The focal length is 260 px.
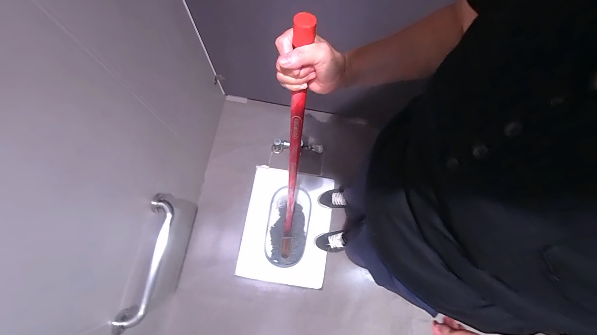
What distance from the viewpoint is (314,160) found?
133.7 centimetres

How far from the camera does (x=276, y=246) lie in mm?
1300

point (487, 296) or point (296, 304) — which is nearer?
point (487, 296)

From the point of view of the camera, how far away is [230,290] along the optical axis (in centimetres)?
117.9

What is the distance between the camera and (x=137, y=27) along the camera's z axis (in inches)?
26.14

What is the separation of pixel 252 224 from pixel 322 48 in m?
1.129

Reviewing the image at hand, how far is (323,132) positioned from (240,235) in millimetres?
680

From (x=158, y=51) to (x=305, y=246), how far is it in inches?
39.76

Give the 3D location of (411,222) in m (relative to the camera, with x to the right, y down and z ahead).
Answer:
(0.149, 0.073, 0.336)

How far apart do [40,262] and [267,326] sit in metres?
0.869

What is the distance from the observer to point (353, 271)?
1.251 m

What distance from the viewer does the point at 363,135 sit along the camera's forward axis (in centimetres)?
135.3

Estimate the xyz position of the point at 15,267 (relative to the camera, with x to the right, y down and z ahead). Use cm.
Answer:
(-76.0, 26.8, 68.5)

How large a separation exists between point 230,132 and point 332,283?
934 millimetres

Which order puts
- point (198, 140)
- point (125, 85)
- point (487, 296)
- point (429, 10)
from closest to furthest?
point (487, 296) < point (429, 10) < point (125, 85) < point (198, 140)

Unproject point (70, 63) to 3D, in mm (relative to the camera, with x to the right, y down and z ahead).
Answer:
(-484, -221, 542)

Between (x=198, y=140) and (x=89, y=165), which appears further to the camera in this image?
(x=198, y=140)

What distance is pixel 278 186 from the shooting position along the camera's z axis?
4.445 ft

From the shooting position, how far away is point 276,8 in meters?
0.773

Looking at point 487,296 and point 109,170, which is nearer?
point 487,296

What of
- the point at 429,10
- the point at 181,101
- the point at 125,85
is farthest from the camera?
the point at 181,101

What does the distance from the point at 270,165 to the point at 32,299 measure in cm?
96.4

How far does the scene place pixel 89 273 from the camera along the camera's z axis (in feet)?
2.688
